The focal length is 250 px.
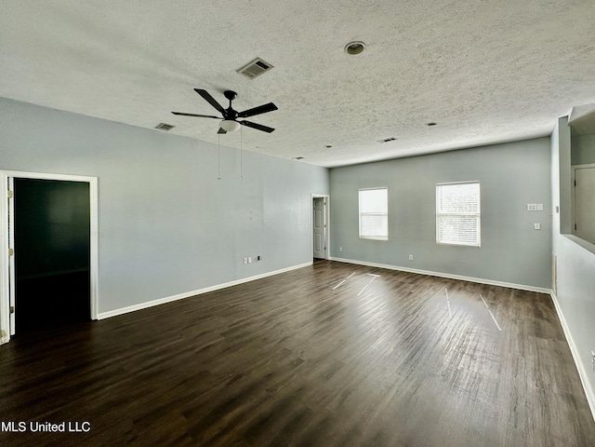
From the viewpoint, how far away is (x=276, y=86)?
273 cm

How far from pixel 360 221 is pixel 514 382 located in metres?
5.27

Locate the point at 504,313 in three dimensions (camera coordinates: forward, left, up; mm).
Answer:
(3770, -3096, -1343)

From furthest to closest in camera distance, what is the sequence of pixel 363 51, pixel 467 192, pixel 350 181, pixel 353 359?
pixel 350 181 > pixel 467 192 > pixel 353 359 > pixel 363 51

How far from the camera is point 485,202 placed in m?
5.21

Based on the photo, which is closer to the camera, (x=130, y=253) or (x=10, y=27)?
(x=10, y=27)

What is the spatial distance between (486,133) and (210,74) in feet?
15.1

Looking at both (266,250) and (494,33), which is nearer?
(494,33)

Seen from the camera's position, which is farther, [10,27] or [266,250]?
[266,250]

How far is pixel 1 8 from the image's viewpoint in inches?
65.7

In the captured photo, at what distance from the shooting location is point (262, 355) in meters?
2.72

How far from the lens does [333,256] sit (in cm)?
798

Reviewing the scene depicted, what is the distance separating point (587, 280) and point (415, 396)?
74.2 inches

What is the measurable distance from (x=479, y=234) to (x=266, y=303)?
4.63 meters

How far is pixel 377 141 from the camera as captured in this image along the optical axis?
4.88m

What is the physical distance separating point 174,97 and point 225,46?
1.27m

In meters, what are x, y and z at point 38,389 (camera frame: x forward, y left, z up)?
(2.21, 2.27, -1.45)

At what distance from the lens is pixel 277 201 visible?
6324 millimetres

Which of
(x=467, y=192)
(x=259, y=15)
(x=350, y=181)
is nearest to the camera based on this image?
(x=259, y=15)

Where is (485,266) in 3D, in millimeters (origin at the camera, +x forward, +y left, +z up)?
(5266, -3936, -904)

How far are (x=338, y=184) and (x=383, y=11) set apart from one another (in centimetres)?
608

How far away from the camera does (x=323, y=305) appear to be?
4.15m

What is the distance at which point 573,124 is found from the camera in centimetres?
364
